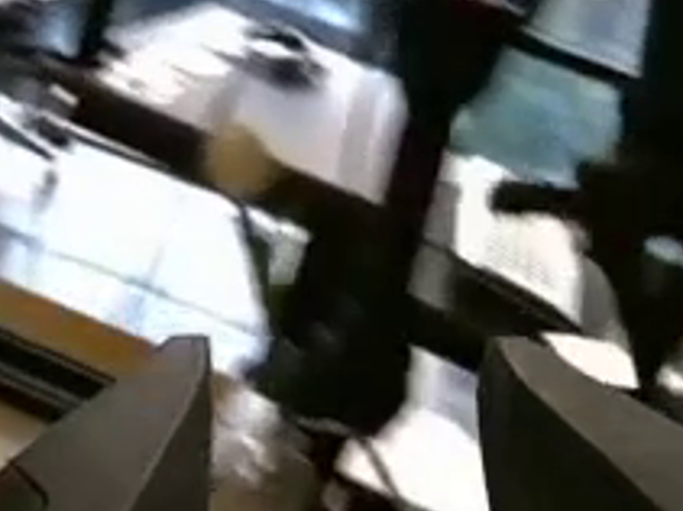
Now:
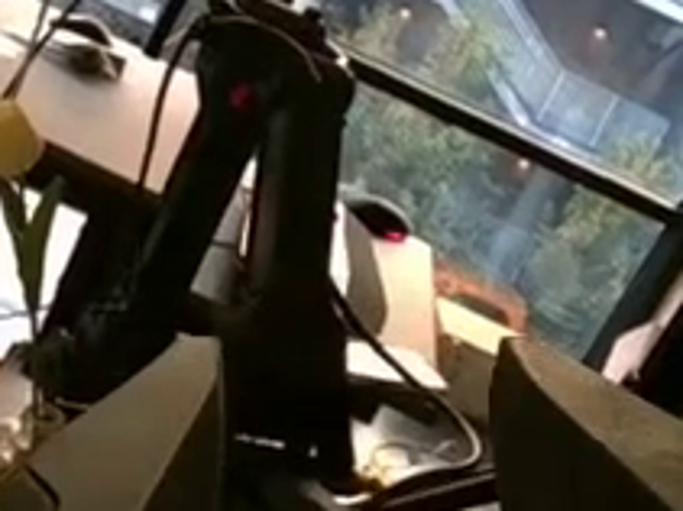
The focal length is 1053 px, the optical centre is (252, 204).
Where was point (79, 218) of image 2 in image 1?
[306, 236]
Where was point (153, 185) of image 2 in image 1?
[372, 196]
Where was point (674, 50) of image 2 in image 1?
out of view
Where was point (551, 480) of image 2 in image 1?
on the gripper
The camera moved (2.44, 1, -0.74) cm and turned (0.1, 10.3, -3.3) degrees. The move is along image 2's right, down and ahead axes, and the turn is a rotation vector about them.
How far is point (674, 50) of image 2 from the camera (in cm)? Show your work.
Same point in image 1: out of view, so can't triangulate
Depth ≈ 340.2 cm
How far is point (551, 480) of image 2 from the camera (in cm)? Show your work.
Same point in image 1: it moves with the camera, so can't triangulate
Depth ≈ 8.5 cm
